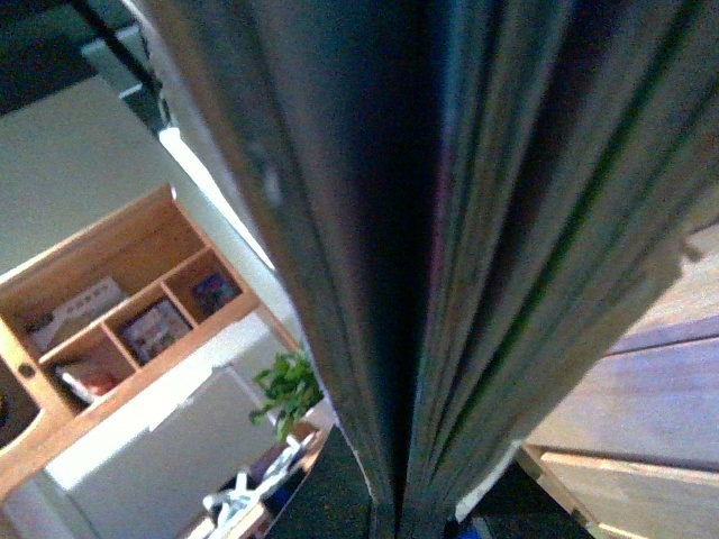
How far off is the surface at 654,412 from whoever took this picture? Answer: 44.2 cm.
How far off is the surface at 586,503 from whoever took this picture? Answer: 67.3 cm.
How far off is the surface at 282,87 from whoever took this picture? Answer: 5.6 cm.
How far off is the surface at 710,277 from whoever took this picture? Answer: 38.3 cm.
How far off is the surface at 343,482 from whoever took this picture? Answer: 6.5 cm.
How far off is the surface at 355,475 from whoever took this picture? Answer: 6.6 cm.
